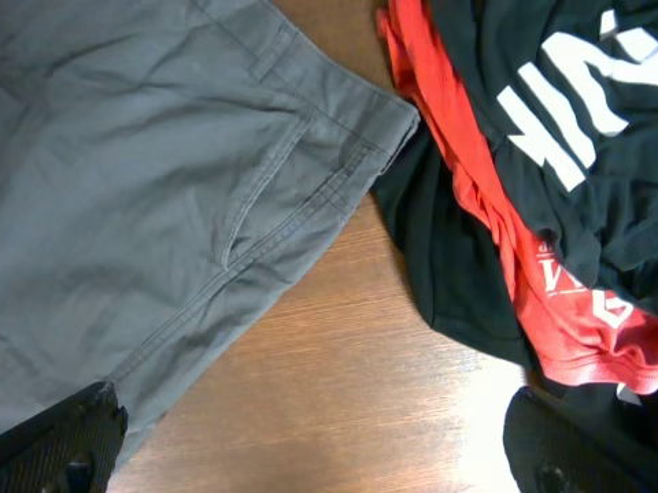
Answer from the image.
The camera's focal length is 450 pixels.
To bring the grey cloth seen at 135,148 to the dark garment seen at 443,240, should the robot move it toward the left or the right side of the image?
right
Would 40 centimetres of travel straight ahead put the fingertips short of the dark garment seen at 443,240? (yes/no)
no
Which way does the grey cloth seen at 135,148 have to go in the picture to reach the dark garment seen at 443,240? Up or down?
down
